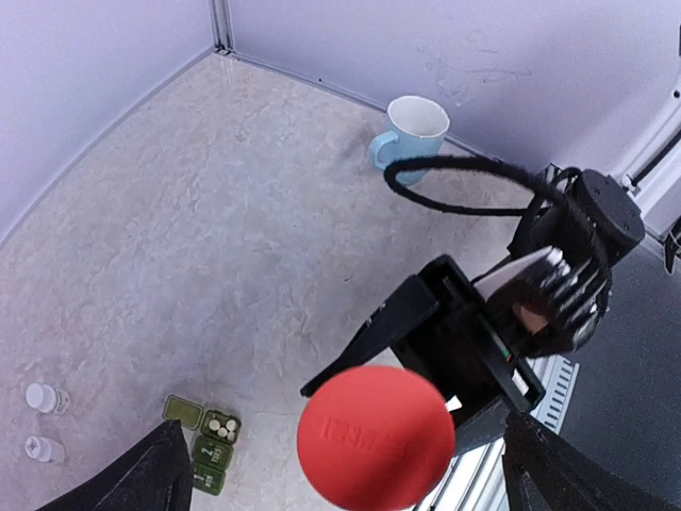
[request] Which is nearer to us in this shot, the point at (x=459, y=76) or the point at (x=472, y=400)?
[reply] point at (x=472, y=400)
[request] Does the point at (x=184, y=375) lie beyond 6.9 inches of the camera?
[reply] Yes.
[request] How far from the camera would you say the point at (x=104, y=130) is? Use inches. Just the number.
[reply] 22.8
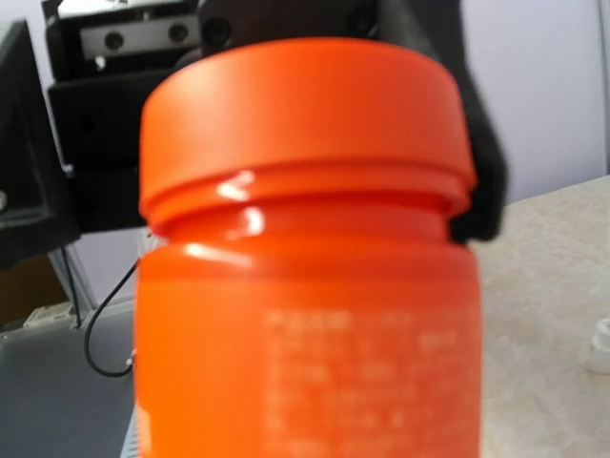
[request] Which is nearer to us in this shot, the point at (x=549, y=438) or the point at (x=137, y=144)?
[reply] point at (x=137, y=144)
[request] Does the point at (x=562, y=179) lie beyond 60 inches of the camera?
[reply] No.
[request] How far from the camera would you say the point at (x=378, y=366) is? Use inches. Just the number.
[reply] 2.0
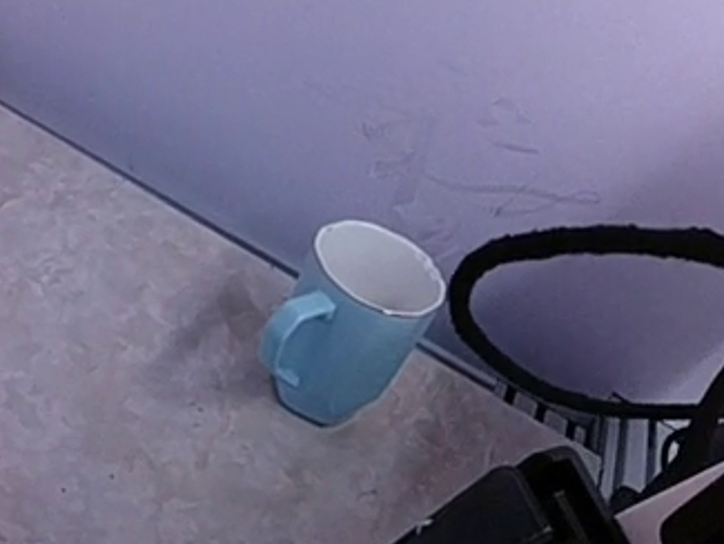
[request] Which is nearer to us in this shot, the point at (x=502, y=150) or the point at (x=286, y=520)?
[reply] point at (x=286, y=520)
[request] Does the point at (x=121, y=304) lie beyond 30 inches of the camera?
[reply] No.
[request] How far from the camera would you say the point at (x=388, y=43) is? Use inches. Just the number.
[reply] 23.1
